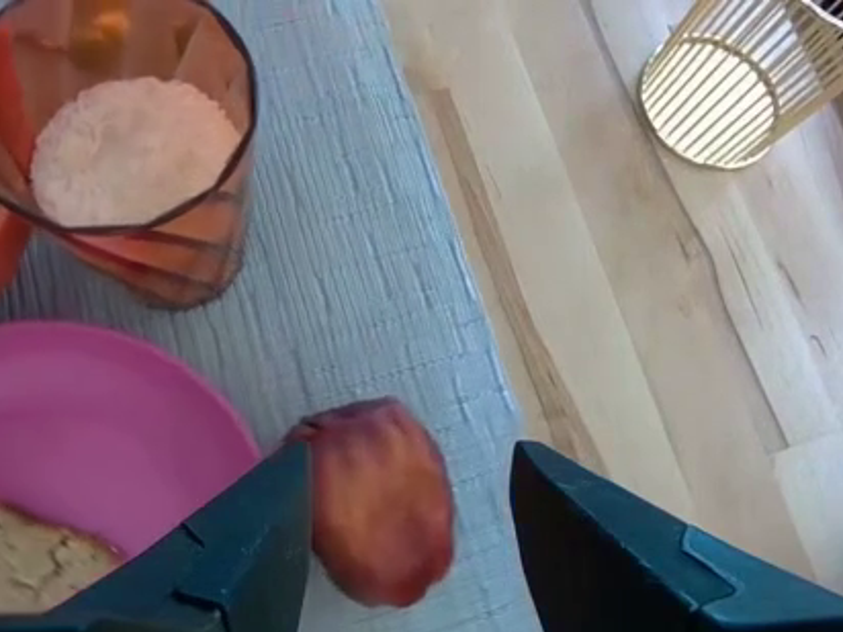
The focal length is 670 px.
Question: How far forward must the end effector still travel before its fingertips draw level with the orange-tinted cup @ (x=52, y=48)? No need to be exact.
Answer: About 14 centimeters

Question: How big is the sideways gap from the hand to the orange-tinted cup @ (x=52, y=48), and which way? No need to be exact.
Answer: Left: 11 centimeters

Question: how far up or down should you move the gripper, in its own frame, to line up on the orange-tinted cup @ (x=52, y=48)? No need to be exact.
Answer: Up: 8 centimeters

